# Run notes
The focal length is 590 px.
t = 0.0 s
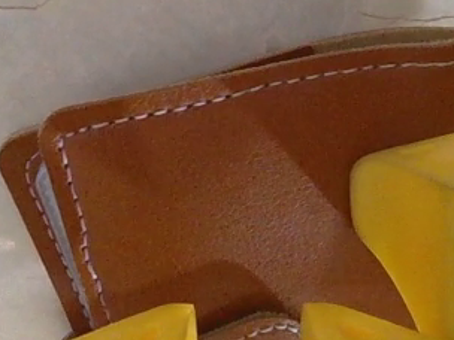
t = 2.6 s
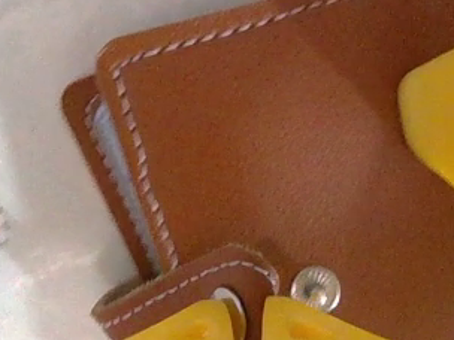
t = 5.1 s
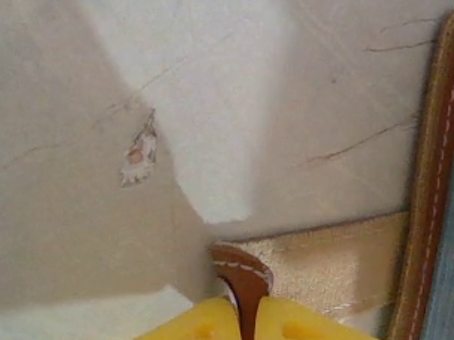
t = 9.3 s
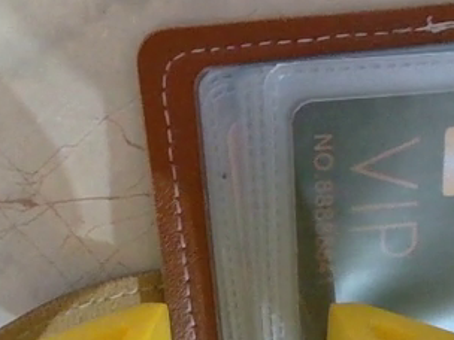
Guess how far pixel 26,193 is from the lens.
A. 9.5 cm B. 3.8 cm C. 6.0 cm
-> A
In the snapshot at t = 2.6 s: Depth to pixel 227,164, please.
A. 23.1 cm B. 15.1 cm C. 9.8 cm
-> C
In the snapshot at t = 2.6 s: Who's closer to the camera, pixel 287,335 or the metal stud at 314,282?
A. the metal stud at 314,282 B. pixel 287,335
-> B
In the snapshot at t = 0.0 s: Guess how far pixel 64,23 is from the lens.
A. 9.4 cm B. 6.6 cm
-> A
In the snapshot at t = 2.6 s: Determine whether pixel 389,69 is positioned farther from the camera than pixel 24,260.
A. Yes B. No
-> B
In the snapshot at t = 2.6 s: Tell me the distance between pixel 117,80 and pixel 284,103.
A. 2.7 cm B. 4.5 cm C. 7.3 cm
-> A
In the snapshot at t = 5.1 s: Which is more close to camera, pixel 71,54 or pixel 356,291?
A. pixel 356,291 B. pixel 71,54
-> B
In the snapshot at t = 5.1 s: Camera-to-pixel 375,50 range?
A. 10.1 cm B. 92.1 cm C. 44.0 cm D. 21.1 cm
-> A
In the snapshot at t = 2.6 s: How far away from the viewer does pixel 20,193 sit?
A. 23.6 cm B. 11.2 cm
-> B
